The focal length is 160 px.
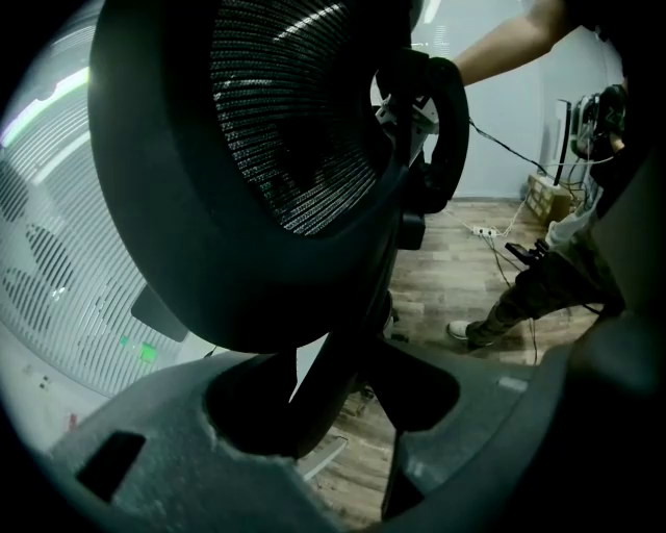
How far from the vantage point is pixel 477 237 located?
1.104 m

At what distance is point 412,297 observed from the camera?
41.09 inches

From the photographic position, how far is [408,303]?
1.027 meters

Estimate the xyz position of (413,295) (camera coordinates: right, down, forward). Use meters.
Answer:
(0.580, 0.223, 1.052)

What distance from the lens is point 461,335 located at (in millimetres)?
740

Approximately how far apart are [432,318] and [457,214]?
1190mm

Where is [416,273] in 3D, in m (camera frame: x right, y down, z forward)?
(0.659, 0.071, 1.154)

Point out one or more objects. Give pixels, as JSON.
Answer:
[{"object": "backrest", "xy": [260, 156]}]

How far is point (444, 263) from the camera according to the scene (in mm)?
1101

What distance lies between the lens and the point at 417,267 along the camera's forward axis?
46.76 inches

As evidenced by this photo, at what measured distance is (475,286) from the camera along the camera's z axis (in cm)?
88.3

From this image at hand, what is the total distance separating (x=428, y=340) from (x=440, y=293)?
1.163 ft

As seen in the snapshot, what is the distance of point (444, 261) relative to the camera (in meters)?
1.114

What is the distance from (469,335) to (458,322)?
0.357 ft
